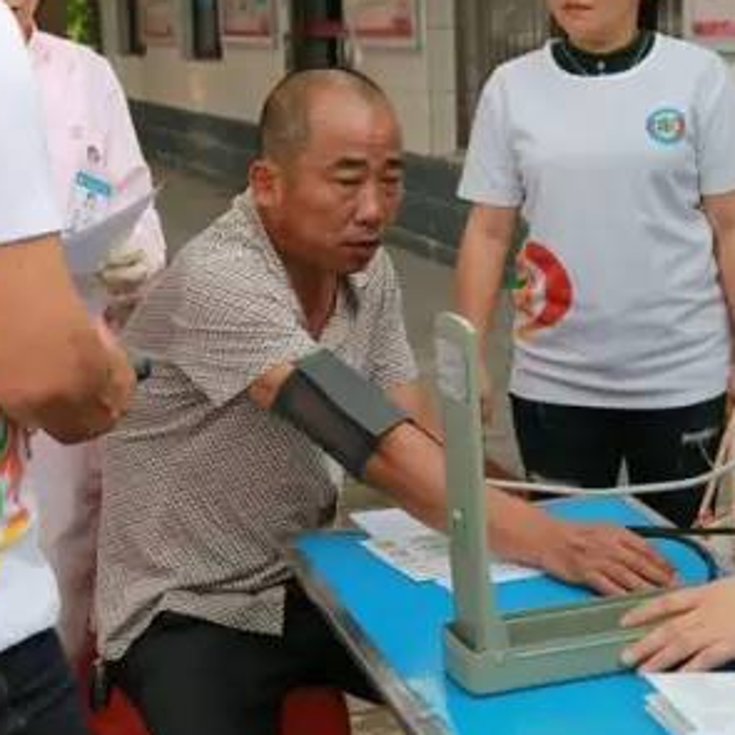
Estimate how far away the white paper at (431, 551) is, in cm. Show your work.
Endpoints: (349, 514), (505, 584)
Actual size ≈ 22.2 cm
Apparent size = sqrt((505 - 349)^2 + (584 - 514)^2) = 171 px
Focal length ≈ 1560 px
Depth = focal length * actual size / apparent size = 1560 * 22.2 / 171 = 202.5 cm
